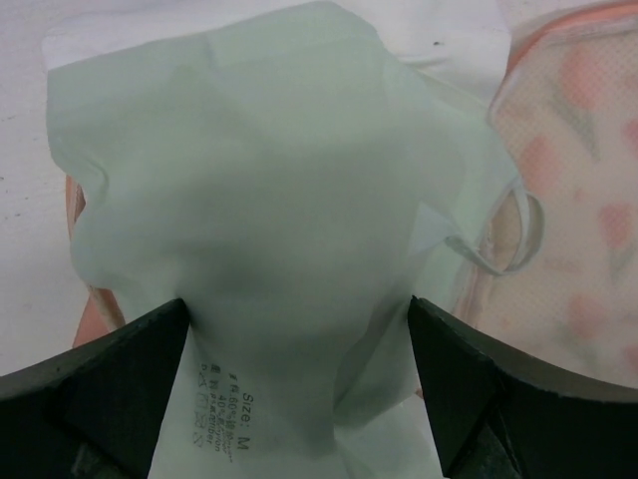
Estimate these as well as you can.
- farther of the spot at pixel x=570, y=375 and the bra at x=270, y=201: The bra at x=270, y=201.
- depth excess of the spot at pixel x=420, y=407 over the spot at pixel x=208, y=243: 4 cm.
- the spot at pixel x=431, y=80-the spot at pixel x=549, y=436 closer to camera: The spot at pixel x=549, y=436.
- range to the spot at pixel x=243, y=167: 13 cm.
